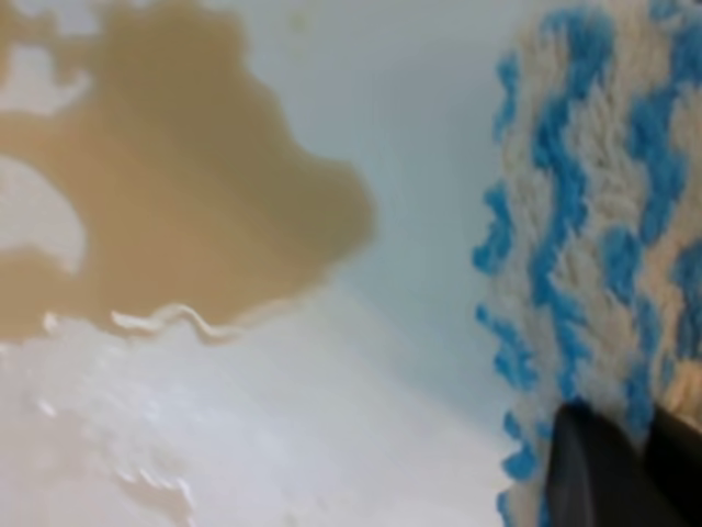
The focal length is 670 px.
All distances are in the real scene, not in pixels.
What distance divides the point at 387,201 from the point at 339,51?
1.30 inches

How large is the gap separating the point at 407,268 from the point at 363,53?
4.6 cm

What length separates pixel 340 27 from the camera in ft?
0.457

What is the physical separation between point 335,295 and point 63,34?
93 millimetres

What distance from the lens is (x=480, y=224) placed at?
0.457 ft

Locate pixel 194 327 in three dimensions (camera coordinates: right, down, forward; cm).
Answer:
(-3.8, 1.2, 17.5)

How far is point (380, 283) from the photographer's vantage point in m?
0.152

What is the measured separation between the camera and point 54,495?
21.4cm

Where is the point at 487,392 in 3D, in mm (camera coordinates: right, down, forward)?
(33, 24, 149)

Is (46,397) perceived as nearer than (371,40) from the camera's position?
No

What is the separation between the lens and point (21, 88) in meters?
0.174

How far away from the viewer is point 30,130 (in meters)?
0.177

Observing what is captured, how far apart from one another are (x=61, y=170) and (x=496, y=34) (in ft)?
0.378

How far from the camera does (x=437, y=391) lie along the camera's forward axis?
154 mm

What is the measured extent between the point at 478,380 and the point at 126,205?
3.86 inches

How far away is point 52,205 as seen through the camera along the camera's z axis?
182 mm

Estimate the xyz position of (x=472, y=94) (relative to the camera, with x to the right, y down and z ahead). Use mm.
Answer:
(26, -37, 133)

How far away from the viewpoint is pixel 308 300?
0.160 meters

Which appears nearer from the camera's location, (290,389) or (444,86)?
(444,86)

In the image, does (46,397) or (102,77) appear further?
(46,397)
